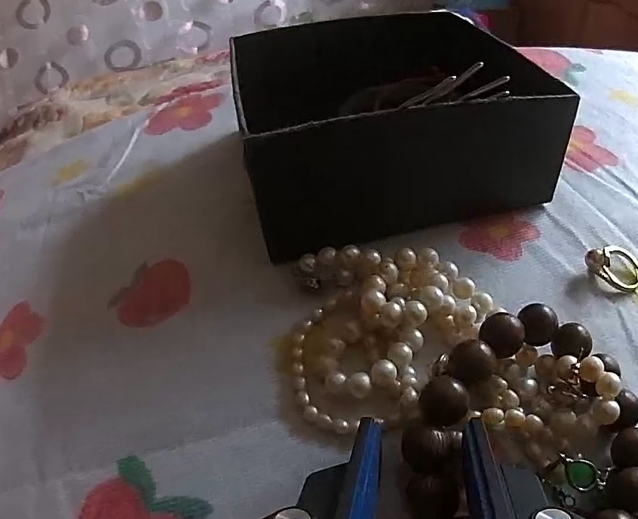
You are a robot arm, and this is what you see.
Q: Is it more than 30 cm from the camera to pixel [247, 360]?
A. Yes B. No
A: B
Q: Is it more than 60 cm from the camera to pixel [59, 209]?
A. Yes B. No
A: B
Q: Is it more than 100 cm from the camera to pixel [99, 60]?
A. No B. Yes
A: B
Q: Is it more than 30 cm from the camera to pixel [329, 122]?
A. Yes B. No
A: B
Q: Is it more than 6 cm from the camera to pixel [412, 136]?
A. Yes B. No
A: A
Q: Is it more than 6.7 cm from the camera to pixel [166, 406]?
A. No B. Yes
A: B
